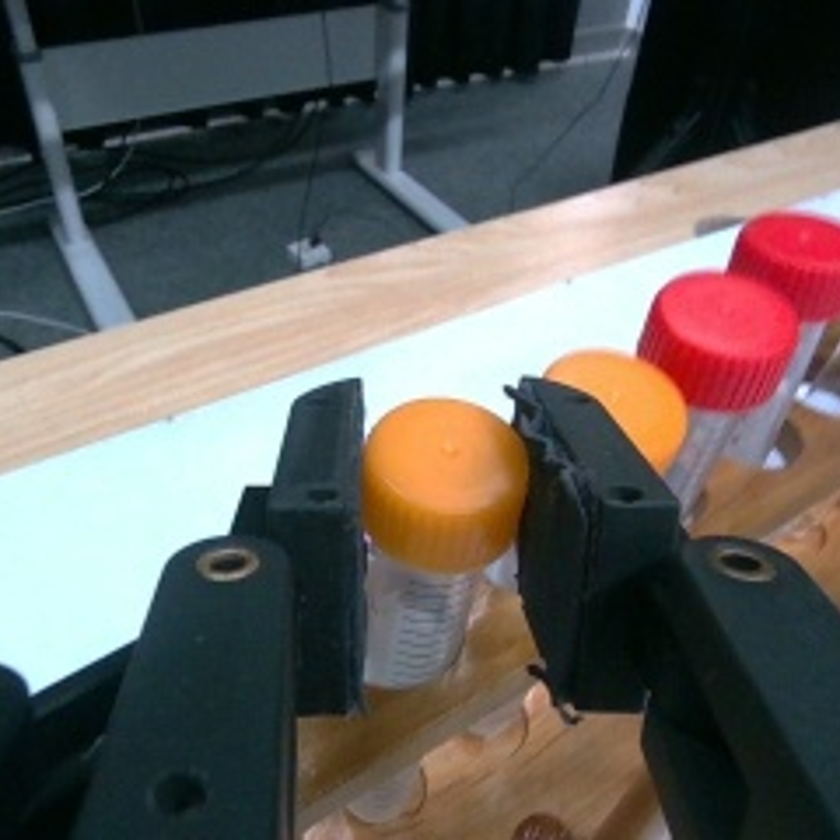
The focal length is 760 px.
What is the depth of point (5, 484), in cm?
26.3
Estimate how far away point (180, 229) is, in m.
1.695
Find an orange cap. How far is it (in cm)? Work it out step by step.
Position in the image: (442, 453)
Edge pixels: (444, 400), (444, 572)
Apparent size = 572 - 400 = 172 px
True size ~ 2.2 cm
Distance = focal length * true size / apparent size = 760 * 2.2 / 172 = 9.7 cm
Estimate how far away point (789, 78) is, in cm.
129.2
